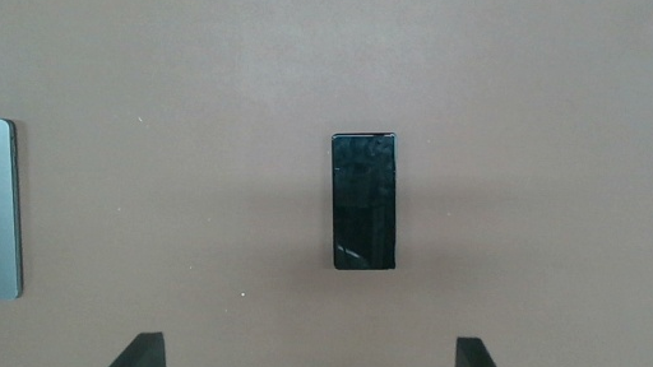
<question>Figure out the length of the phone at pixel [364, 199]. I need it in m.</question>
<answer>0.155 m</answer>
<question>How far back from the lens is the phone at pixel [364, 199] in m?</question>
<answer>0.561 m</answer>
<question>I'm curious how wide the phone at pixel [364, 199] is. I need it in m.</question>
<answer>0.071 m</answer>
